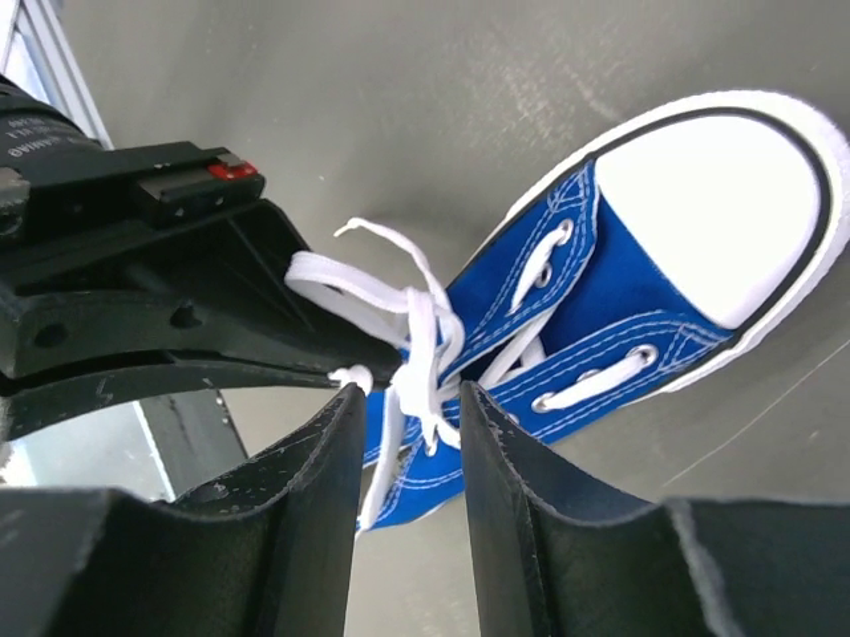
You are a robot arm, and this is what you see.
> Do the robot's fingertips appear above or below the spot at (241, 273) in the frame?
below
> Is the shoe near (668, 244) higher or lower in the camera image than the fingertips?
higher
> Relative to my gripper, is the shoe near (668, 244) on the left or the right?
right
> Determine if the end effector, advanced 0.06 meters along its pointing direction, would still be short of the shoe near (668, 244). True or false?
false
